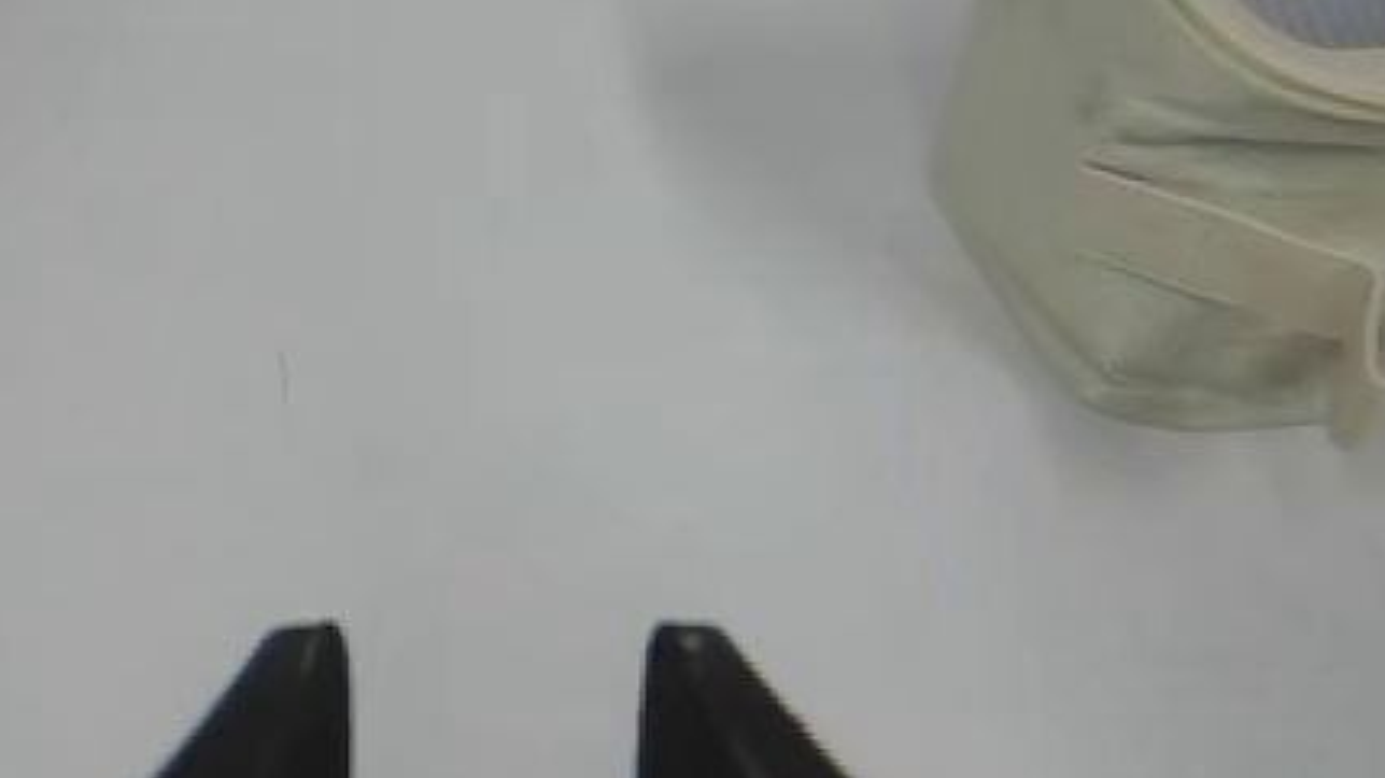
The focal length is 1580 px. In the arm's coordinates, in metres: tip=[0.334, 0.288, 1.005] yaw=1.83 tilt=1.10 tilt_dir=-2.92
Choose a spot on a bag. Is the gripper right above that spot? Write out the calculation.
Bag: at (1231, 192)
Going straight down, the gripper lands: below the picture
Gap right in the picture ≈ 0.164 m
Gap up in the picture ≈ 0.185 m
Picture right, in the arm's axes = (cos(yaw), sin(yaw)) = (cos(1.83), sin(1.83)) = (-0.256, 0.967)
Picture up, in the arm's axes = (-sin(yaw), cos(yaw)) = (-0.967, -0.256)
Move = gap right · picture right + gap up · picture up = 0.164 · (-0.256, 0.967) + 0.185 · (-0.967, -0.256) = (-0.221, 0.111) m
New position = tip + move = (0.334, 0.288) + (-0.221, 0.111) = (0.113, 0.399) m
Length of the move = √((-0.221)² + 0.111²) = 0.247 m
Lined up (within 0.02 m)? 0.247 ≥ 0.02, so no
